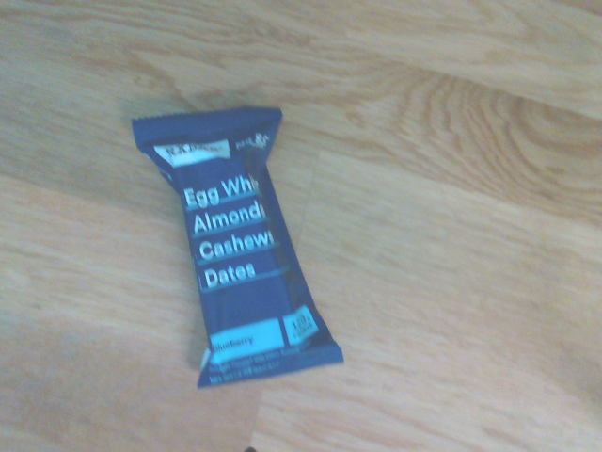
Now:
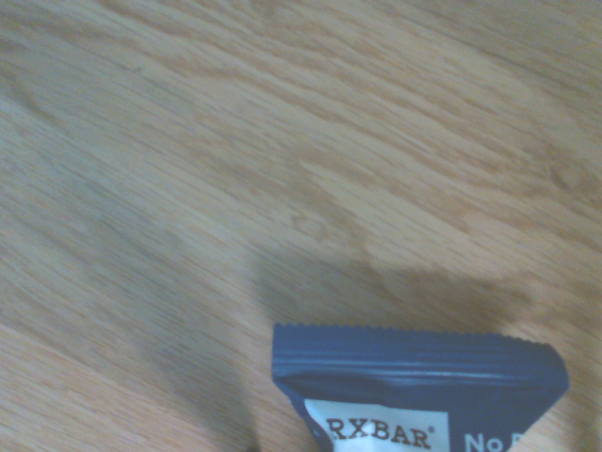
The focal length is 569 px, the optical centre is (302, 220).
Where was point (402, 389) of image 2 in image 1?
[199, 133]
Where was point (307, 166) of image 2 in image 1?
[135, 52]
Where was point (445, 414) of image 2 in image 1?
[226, 140]
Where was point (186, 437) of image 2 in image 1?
[104, 213]
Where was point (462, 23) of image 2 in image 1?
out of view
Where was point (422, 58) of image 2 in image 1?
out of view
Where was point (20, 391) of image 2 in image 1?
[5, 209]
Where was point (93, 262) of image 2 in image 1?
[34, 126]
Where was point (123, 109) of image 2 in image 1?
[36, 45]
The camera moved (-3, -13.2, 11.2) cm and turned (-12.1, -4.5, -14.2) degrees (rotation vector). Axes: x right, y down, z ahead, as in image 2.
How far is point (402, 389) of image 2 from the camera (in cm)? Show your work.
Same point in image 1: (199, 133)
Lens distortion: small
Corrected for the turn = (199, 133) rotated by (12.1, 4.5, 14.2) degrees = (280, -12)
Shift in y = -12 − 389 = -401 px
Pixels from centre = -12 − 220 = -232 px
Depth = (focal length × move down − pixels from centre × move ahead) ÷ shift = (569 × (-13.2) − (-232) × 11.2) ÷ (-401) = (-7510.8 − (-2598.4)) ÷ (-401) = -4912.4 ÷ (-401) = 12.3 cm
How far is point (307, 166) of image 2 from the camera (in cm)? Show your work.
Same point in image 1: (135, 52)
Lens distortion: small
Corrected for the turn = (135, 52) rotated by (12.1, 4.5, 14.2) degrees = (234, -119)
Shift in y = -119 − 166 = -285 px
Pixels from centre = -119 − 220 = -339 px
Depth = (focal length × move down − pixels from centre × move ahead) ÷ shift = (569 × (-13.2) − (-339) × 11.2) ÷ (-285) = (-7510.8 − (-3796.8)) ÷ (-285) = -3714 ÷ (-285) = 13.0 cm
